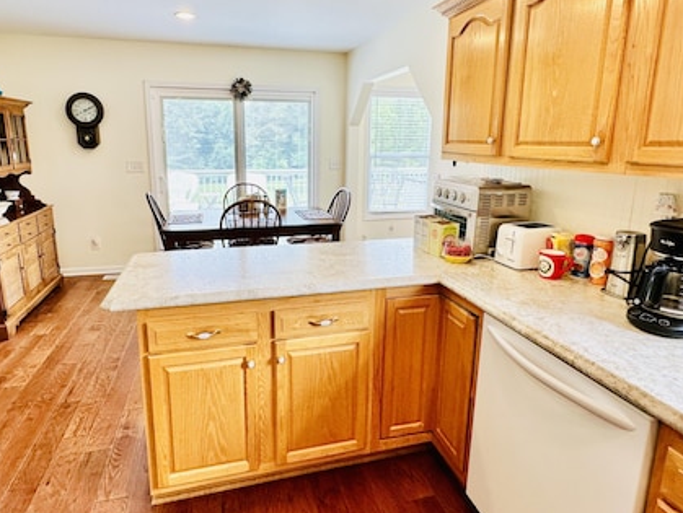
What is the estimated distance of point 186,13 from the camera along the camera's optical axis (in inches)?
124

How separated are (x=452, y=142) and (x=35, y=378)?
279 cm

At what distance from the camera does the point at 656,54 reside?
123 centimetres

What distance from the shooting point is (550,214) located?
209 centimetres

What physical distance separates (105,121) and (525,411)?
4442 mm

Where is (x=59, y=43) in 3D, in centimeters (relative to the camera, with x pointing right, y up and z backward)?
(-272, 206, -384)

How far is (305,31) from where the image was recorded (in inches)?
148

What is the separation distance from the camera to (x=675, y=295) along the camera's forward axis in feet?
4.38

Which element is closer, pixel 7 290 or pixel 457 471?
pixel 457 471

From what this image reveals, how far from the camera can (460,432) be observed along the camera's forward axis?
71.3 inches

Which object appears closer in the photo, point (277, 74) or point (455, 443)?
point (455, 443)

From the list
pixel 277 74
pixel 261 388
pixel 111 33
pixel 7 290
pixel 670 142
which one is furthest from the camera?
pixel 277 74

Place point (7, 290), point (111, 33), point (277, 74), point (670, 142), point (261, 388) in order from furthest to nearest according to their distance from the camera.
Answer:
point (277, 74) > point (111, 33) > point (7, 290) > point (261, 388) > point (670, 142)

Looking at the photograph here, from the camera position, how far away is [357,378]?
6.06 feet

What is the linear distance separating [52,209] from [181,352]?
137 inches

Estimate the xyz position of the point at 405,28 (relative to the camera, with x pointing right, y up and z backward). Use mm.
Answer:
(500, 1836, -3333)

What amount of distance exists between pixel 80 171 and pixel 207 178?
126 centimetres

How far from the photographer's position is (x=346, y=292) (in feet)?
5.60

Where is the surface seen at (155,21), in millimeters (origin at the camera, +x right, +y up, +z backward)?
(-1562, 1971, -3369)

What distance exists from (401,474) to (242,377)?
2.92 feet

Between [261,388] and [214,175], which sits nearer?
[261,388]

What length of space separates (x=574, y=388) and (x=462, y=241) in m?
1.00

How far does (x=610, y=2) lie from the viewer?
1.33 m
